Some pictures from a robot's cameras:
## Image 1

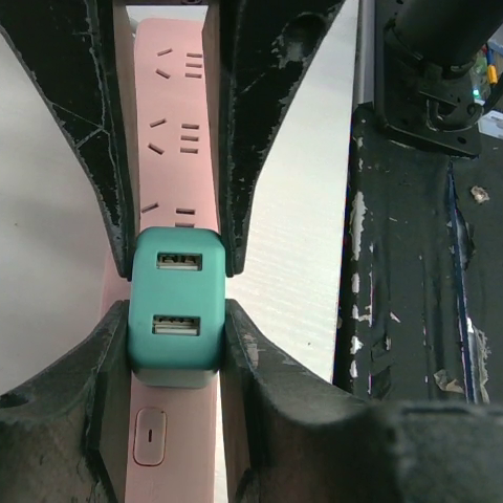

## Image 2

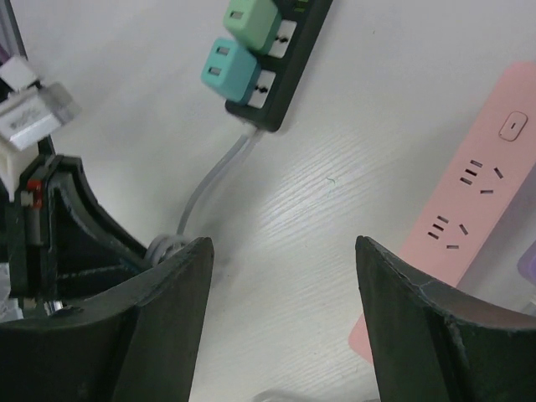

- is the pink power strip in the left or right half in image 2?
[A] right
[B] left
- [A]
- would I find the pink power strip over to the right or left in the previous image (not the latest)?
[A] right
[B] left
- [B]
